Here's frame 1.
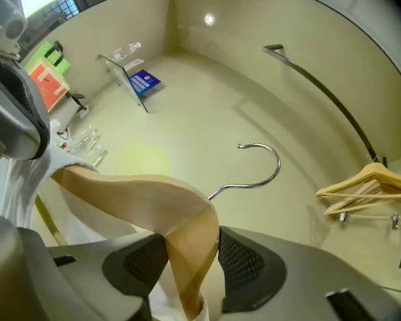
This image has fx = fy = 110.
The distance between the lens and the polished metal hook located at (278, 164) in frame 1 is 449 millimetres.
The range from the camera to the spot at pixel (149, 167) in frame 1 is 443 millimetres.
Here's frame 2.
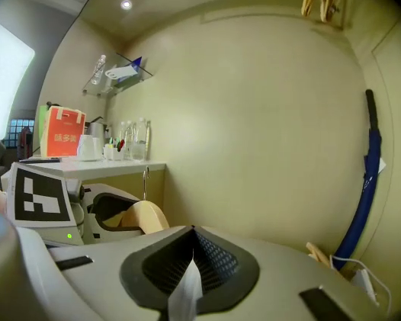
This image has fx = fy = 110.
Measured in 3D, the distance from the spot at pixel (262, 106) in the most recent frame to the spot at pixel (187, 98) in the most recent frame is 311 millimetres.
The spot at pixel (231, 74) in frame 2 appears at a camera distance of 410 millimetres.
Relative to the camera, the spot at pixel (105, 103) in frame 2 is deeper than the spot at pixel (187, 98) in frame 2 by 290 millimetres.
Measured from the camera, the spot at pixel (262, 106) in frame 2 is 372 millimetres away.
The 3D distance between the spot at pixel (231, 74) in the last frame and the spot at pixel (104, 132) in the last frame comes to 849 millimetres.
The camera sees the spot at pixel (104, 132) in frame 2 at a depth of 655 millimetres.
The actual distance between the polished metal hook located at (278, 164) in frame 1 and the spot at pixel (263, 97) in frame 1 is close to 414 millimetres.
